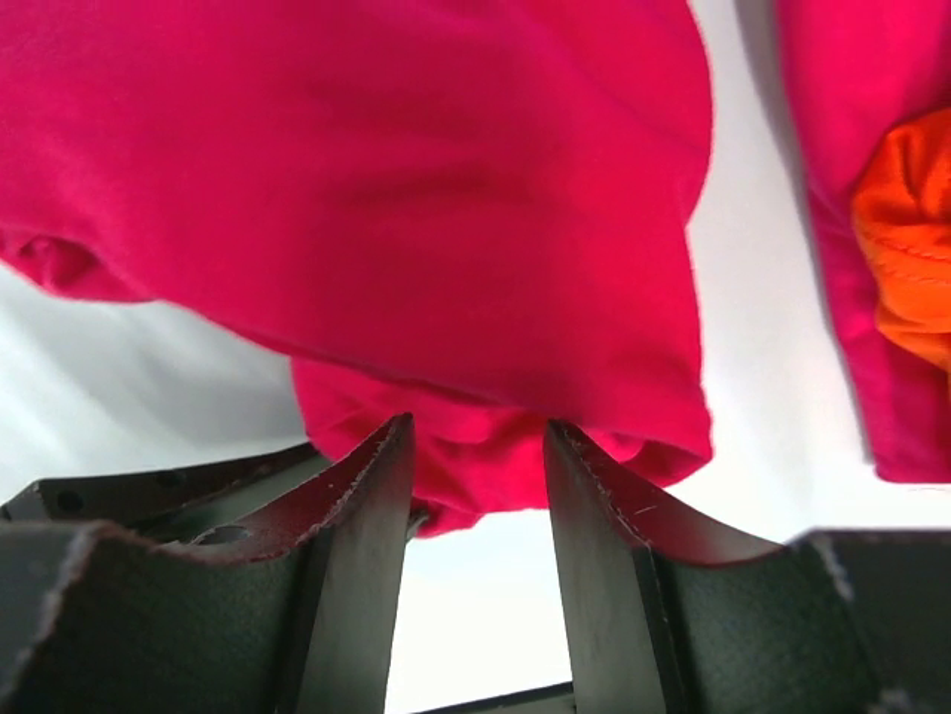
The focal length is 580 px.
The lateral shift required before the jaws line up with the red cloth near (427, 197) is 1.0 cm left.
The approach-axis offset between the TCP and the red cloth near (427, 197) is 1.8 cm.
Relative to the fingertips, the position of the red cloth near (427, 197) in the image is higher.
